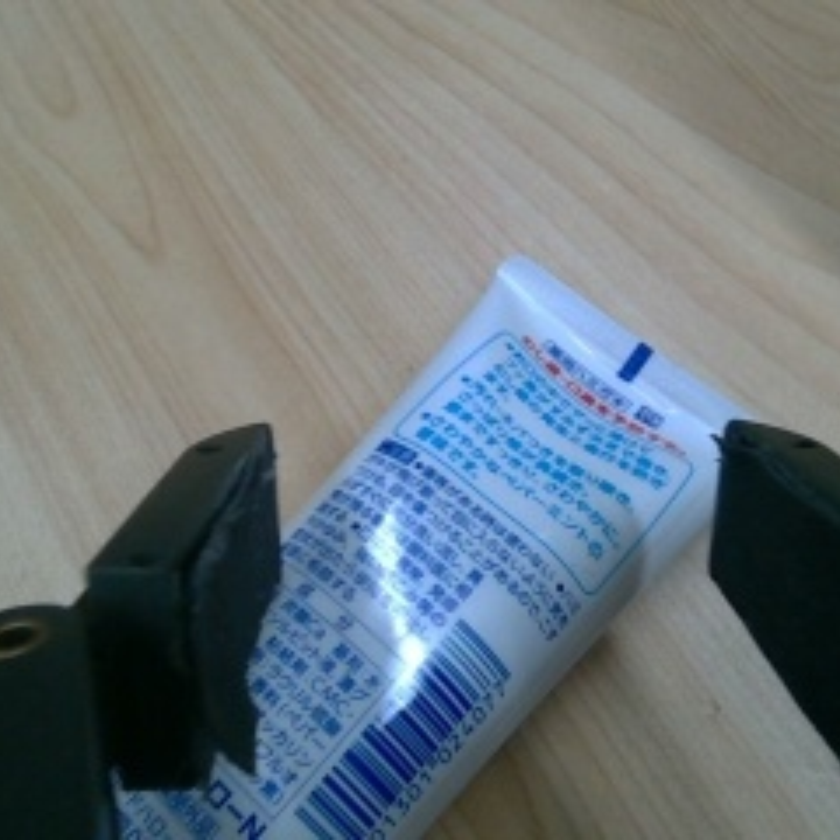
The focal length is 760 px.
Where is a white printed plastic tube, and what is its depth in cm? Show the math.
Position in the image: (516, 498)
Edges: (302, 518), (533, 705)
Size in pixels = √((533 - 302)² + (705 - 518)²) = 297 px
Actual size ≈ 4.5 cm
Distance from the camera = focal length × actual size / size in pixels = 760 × 4.5 / 297 = 11.5 cm
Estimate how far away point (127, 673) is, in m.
0.066
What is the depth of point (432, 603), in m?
0.111
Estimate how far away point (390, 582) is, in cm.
11.2
